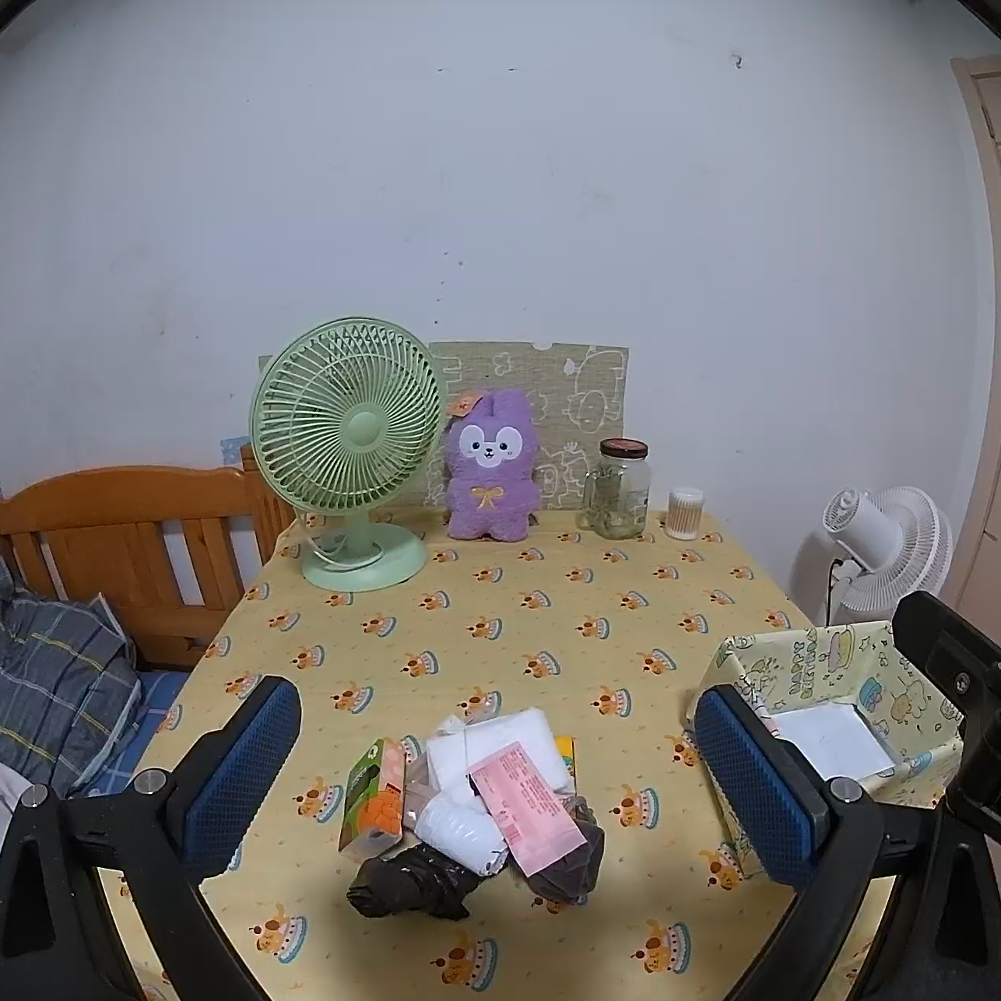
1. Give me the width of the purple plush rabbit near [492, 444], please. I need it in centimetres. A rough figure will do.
12 cm
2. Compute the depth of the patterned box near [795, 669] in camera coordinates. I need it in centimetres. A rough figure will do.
33 cm
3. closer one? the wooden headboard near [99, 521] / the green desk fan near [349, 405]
The green desk fan
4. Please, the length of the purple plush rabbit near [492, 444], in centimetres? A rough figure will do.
22 cm
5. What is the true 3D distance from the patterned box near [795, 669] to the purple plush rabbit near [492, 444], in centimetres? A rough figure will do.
49 cm
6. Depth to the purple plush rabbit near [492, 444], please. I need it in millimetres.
670 mm
